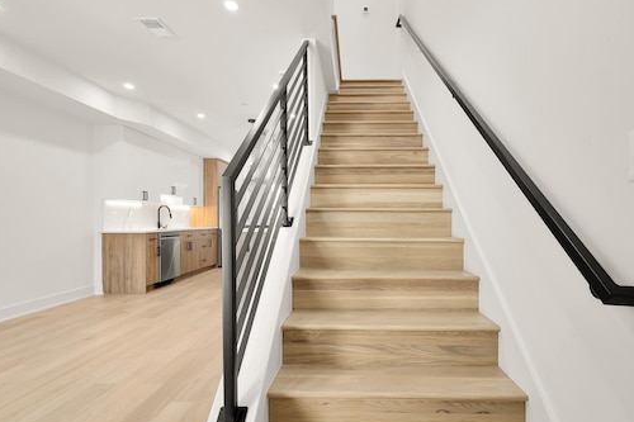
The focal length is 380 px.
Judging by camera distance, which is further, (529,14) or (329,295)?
(329,295)

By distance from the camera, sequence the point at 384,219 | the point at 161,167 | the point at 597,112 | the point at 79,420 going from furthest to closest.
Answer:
the point at 161,167 > the point at 384,219 > the point at 79,420 > the point at 597,112

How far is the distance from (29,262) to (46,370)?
2.44 metres

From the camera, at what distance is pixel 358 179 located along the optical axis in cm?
310

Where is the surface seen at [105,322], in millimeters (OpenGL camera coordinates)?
(-2059, -1105, -3913)

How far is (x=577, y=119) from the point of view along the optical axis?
1.10 m

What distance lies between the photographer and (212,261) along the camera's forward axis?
818 cm

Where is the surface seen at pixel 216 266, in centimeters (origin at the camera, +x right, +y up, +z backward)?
(-216, -123, -847)

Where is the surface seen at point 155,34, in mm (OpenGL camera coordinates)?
(-1504, 1657, -3796)

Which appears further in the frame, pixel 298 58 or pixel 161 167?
pixel 161 167

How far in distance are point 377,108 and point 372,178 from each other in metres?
1.82

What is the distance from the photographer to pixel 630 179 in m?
0.88

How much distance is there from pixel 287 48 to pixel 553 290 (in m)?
3.71

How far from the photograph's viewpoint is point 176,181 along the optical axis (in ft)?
25.0

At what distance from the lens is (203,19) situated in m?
3.53

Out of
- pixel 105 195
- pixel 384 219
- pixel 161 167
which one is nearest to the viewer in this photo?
pixel 384 219

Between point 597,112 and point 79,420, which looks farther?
point 79,420

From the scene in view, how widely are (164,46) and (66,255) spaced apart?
9.82 ft

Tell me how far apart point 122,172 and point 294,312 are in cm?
480

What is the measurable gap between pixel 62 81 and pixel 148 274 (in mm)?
2575

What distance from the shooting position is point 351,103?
4684mm

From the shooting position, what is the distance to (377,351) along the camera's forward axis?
1.66 metres

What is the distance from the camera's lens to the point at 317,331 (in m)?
1.69
